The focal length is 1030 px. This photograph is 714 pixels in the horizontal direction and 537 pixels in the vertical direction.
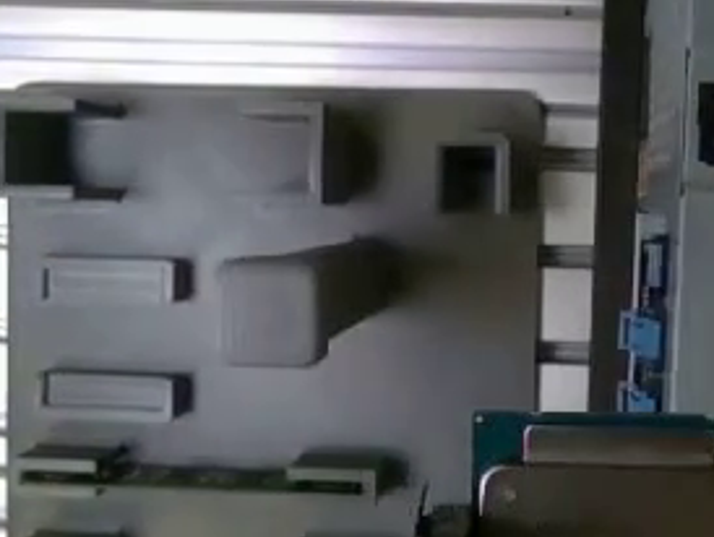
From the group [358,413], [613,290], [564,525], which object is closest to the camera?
[564,525]

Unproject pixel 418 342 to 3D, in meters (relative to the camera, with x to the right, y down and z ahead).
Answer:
(0.026, 0.030, 0.422)

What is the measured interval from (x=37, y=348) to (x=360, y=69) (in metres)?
0.176

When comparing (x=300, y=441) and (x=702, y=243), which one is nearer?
(x=702, y=243)

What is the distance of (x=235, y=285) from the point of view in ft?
0.949

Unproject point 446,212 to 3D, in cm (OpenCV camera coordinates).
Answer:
(3.5, -2.1, 39.3)

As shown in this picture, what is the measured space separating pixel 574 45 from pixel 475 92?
0.045 meters

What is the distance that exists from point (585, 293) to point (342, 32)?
146 millimetres

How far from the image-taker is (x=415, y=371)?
1.387ft

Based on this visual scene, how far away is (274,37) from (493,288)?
0.136m

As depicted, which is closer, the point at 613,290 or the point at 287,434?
the point at 613,290

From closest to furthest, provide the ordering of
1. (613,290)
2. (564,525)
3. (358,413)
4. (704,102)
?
(564,525) → (704,102) → (613,290) → (358,413)

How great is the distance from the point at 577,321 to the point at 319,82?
0.473 ft

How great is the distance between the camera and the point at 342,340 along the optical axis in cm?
42.8

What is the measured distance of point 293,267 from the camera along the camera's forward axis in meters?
0.287

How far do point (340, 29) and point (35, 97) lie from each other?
11.8cm

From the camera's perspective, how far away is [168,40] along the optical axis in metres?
0.442

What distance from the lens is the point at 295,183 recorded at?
427 millimetres

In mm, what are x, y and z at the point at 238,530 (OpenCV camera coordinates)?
(-47, 108, 442)

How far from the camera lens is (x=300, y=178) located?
0.427m

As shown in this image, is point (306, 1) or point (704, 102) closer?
point (704, 102)

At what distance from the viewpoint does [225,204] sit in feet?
1.423

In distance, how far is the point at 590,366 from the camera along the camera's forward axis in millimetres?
402
